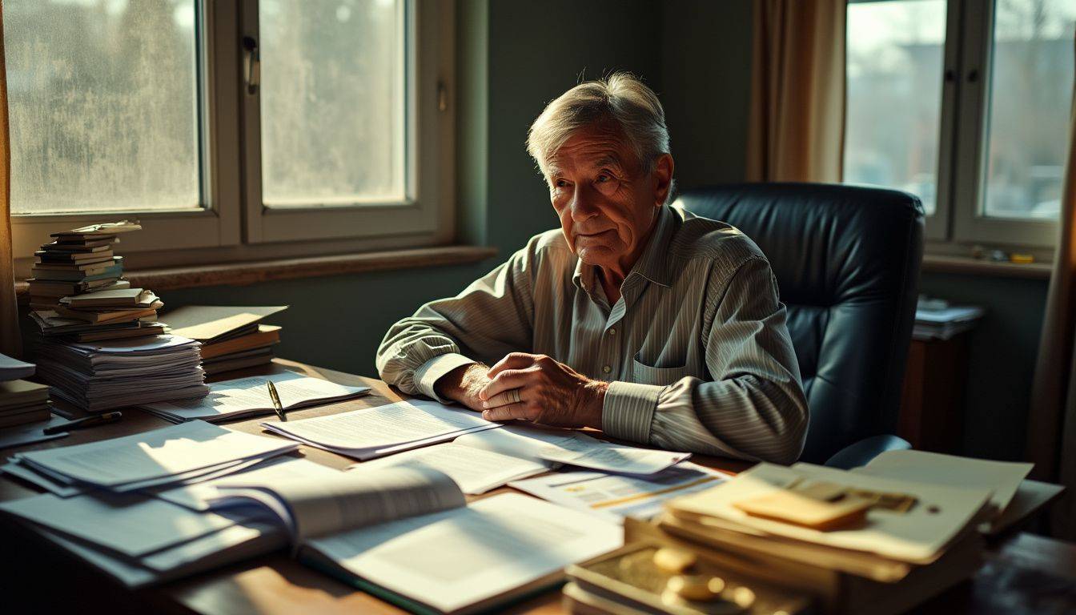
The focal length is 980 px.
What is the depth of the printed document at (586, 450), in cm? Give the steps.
Edges: (472, 432), (675, 465)
Actual span: about 28.8 cm
Apparent span = sqrt((675 - 472)^2 + (465 - 432)^2) = 206 px
Distance from the camera = focal length * actual span / apparent span = 980 * 28.8 / 206 = 137.0 cm
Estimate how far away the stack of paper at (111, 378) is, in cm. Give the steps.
Edges: (37, 377), (203, 369)
Actual span: about 27.9 cm
Apparent span = sqrt((203 - 37)^2 + (377 - 369)^2) = 166 px
Distance from the camera = focal length * actual span / apparent span = 980 * 27.9 / 166 = 164.7 cm
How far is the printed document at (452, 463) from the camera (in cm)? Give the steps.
Edges: (354, 467), (549, 469)
Actual span: about 25.8 cm
Apparent span = sqrt((549 - 354)^2 + (469 - 467)^2) = 195 px
Distance from the camera = focal length * actual span / apparent span = 980 * 25.8 / 195 = 129.7 cm
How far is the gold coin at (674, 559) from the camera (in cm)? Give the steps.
Edges: (653, 554), (693, 566)
Actual span: about 3.5 cm
Apparent span = sqrt((693 - 653)^2 + (566 - 554)^2) = 42 px
Distance from the camera = focal length * actual span / apparent span = 980 * 3.5 / 42 = 81.7 cm
